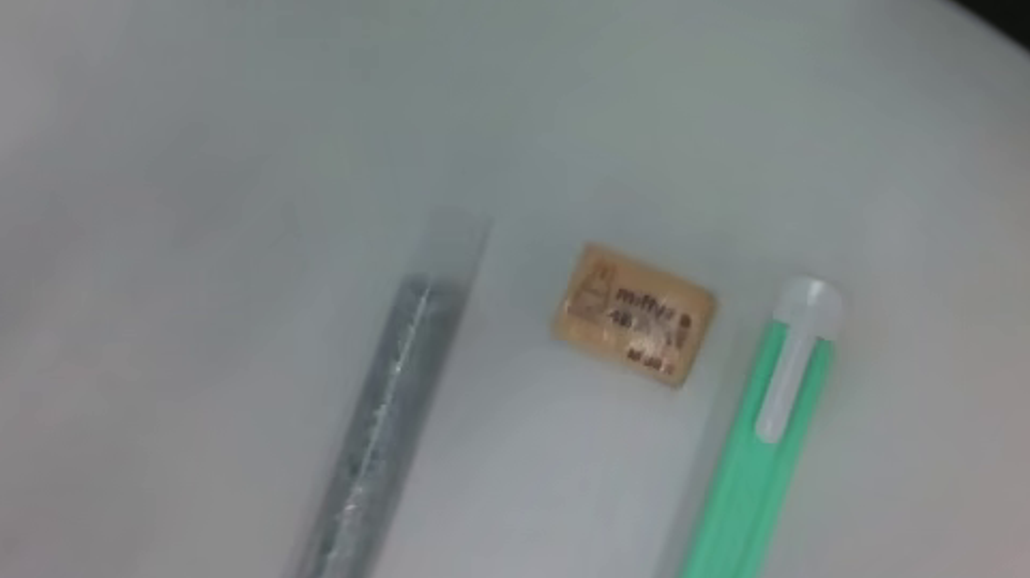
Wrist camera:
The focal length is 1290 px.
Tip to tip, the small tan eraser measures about 0.031 m.
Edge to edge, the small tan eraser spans 0.022 m.
